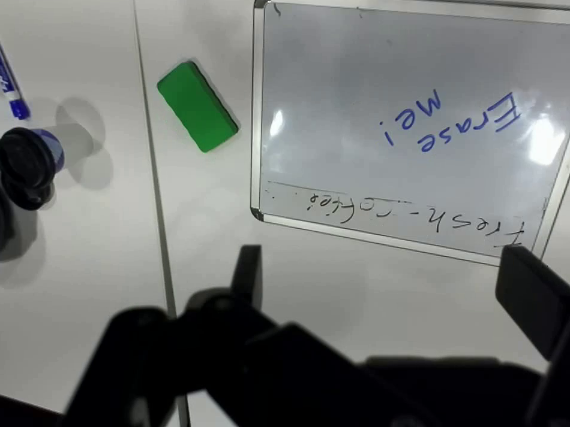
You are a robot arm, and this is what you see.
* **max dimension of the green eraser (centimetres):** 10.4
